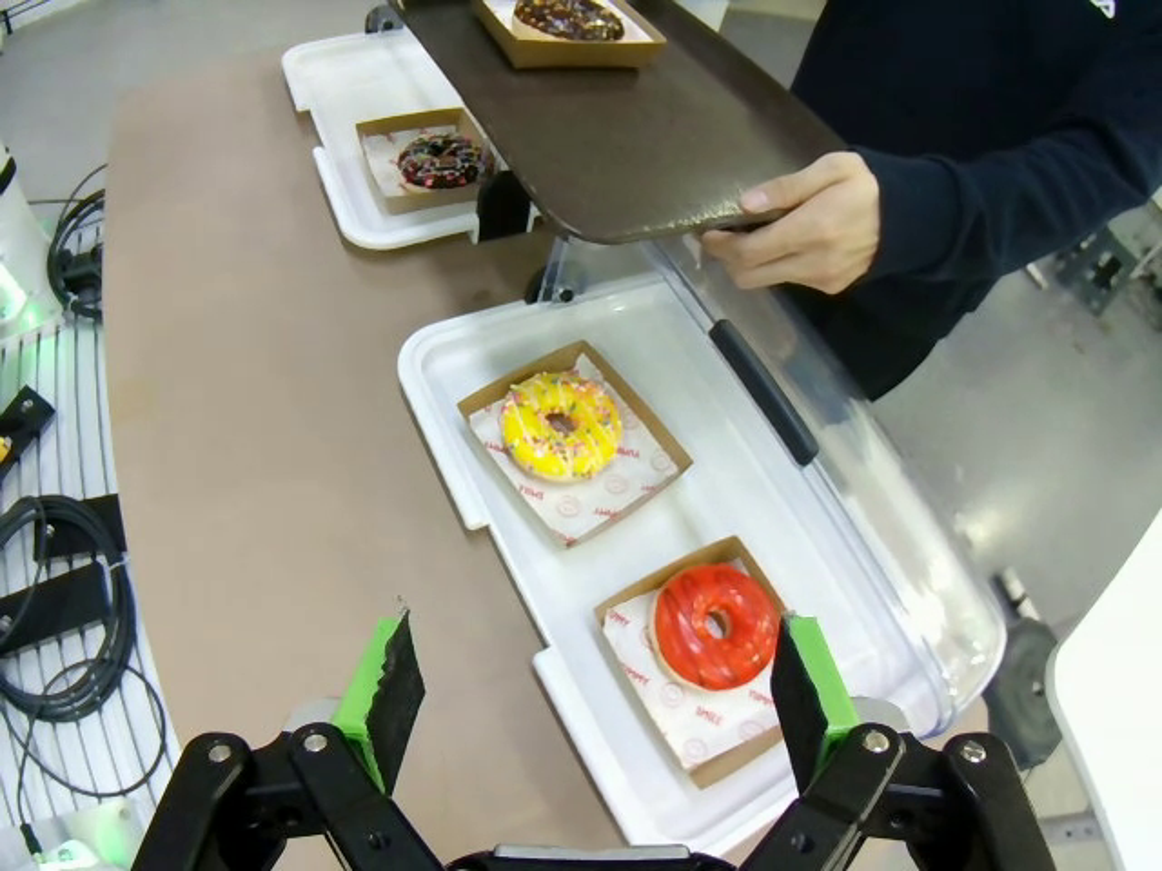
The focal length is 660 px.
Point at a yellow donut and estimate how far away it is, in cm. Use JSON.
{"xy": [558, 418], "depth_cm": 50.8}
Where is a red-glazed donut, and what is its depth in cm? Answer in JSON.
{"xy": [703, 603], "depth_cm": 45.0}
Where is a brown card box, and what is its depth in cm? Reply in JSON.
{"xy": [723, 552], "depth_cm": 48.1}
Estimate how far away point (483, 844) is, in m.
0.38
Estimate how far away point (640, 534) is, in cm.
49.9
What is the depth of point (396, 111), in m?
0.70
